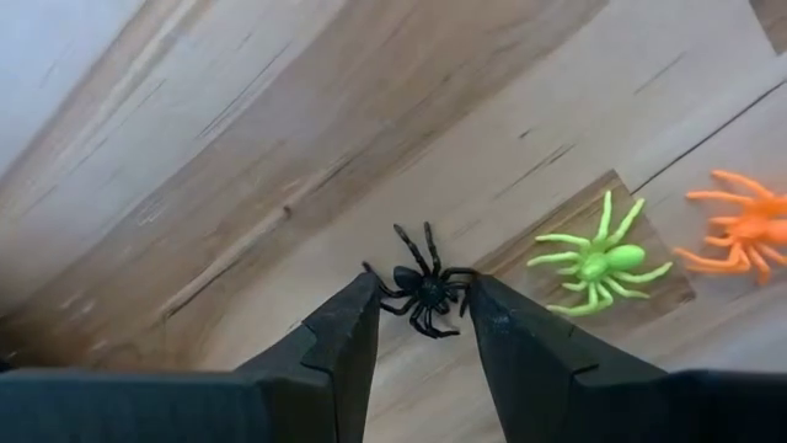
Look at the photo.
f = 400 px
Say left or right: where is the gripper relative to the orange spider at (753, 229) in the picture?
Answer:
left
OK, so which way does the light green spider at (605, 259) need to be slid to line up with the gripper, left or right in this view?
Answer:
left
